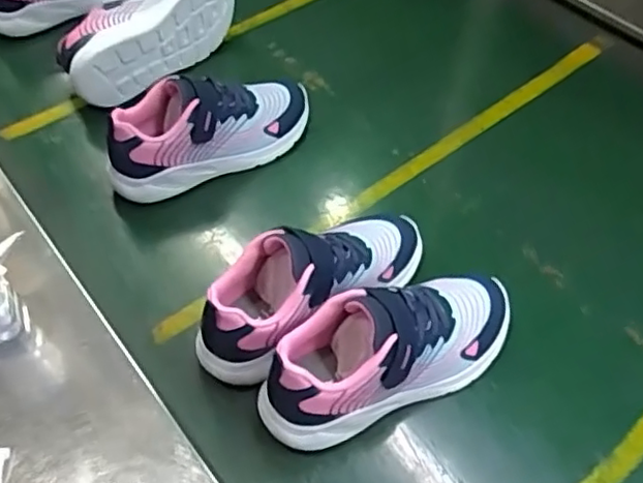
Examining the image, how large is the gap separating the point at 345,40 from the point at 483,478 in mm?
614

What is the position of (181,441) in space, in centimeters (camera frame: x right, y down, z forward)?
(-11.3, 16.1, 52.3)

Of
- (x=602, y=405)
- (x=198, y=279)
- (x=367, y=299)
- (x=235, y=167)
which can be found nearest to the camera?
(x=367, y=299)

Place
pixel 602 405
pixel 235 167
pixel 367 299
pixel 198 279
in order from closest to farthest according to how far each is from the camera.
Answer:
pixel 367 299 → pixel 602 405 → pixel 198 279 → pixel 235 167

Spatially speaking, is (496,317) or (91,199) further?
(91,199)

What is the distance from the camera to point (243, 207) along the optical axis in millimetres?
761

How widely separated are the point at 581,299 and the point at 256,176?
0.373 m

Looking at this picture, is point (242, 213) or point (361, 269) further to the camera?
point (242, 213)

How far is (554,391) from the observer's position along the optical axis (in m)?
0.584

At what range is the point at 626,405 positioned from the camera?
1.880ft

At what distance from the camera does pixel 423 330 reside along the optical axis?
53.2cm

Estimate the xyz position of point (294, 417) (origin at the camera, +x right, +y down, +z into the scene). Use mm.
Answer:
(-22, 139, 512)

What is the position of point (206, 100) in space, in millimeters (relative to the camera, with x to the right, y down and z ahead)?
(-120, -147, 673)

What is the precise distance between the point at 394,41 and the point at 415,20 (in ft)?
0.177

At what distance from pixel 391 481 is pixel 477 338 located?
0.140 m

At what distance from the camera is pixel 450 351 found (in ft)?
1.811

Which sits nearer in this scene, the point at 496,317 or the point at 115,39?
the point at 496,317

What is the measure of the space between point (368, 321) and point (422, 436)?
0.115m

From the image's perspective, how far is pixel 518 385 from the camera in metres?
0.587

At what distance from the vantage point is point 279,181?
76.2 centimetres

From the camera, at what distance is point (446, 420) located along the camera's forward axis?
1.845 feet

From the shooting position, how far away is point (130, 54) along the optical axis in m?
0.762

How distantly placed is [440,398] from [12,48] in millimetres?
722
